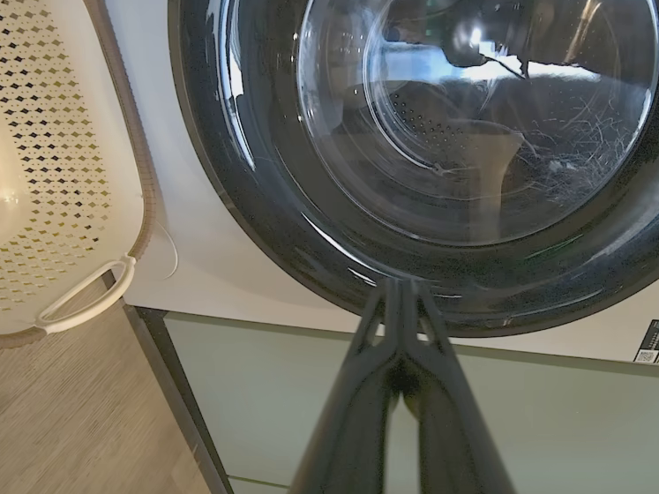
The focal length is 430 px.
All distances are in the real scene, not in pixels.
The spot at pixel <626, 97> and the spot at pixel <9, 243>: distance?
59.9 centimeters
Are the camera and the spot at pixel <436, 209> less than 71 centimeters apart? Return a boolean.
true
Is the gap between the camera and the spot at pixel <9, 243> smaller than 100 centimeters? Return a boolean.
true
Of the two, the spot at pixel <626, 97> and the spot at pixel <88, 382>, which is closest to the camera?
the spot at pixel <626, 97>
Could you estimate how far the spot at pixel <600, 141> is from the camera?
33.8 centimeters
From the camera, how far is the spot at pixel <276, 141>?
41.2 centimeters
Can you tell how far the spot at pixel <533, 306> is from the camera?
40.1 centimeters
